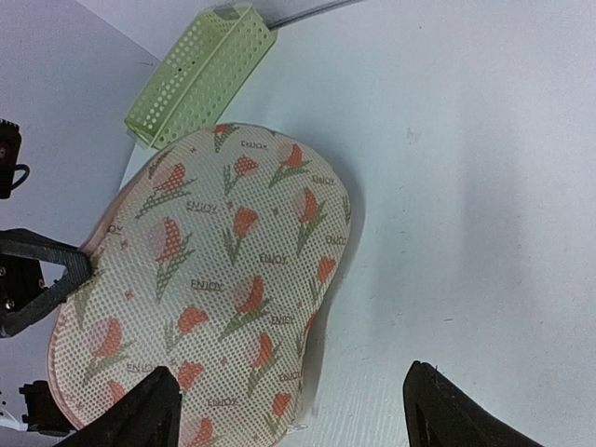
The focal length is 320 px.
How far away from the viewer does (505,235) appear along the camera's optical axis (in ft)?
0.730

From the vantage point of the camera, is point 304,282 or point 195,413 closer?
point 195,413

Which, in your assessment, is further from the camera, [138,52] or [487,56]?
[138,52]

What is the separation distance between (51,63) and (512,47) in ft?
2.657

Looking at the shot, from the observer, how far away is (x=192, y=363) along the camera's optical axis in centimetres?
19.5

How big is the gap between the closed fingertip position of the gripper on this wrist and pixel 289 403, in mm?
165

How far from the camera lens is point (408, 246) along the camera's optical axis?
26.9 cm

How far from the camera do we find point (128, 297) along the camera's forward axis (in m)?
0.179

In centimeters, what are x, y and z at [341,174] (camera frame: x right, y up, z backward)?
(5.2, 5.3, -33.3)

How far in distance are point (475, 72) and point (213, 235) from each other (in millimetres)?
308

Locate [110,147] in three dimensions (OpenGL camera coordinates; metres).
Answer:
(-0.419, 0.178, -0.645)

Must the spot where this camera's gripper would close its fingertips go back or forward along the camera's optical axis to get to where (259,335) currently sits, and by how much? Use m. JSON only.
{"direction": "forward", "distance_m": 0.128}

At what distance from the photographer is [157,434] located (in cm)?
7.7

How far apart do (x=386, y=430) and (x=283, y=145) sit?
0.860 ft

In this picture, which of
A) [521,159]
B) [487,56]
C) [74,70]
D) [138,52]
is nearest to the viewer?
[521,159]

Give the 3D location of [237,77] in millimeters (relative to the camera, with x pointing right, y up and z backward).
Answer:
(-88, 240, -483)

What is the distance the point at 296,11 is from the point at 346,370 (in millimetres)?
581

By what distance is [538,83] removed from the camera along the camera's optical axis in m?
0.231

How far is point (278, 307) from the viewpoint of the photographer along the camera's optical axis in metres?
0.235

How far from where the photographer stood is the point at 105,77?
24.09 inches

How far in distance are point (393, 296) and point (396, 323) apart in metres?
0.024

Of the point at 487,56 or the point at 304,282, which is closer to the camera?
the point at 304,282

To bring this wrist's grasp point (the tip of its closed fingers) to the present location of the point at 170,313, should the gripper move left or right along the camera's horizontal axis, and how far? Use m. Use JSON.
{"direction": "left", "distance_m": 0.079}

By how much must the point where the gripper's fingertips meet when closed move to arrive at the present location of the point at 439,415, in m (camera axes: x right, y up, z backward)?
(0.040, -0.001, 0.023)

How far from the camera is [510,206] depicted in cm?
22.5

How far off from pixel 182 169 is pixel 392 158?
0.200 meters

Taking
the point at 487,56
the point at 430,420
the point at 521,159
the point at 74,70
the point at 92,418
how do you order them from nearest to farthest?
the point at 430,420, the point at 92,418, the point at 521,159, the point at 487,56, the point at 74,70
